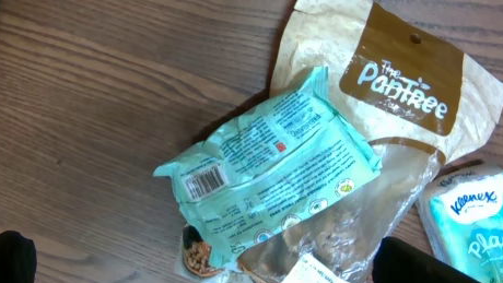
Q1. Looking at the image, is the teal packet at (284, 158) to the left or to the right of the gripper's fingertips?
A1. Right.

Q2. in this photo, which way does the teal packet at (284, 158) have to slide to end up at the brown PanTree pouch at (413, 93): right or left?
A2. Right.

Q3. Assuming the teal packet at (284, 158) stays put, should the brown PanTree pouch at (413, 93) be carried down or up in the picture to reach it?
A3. Down.

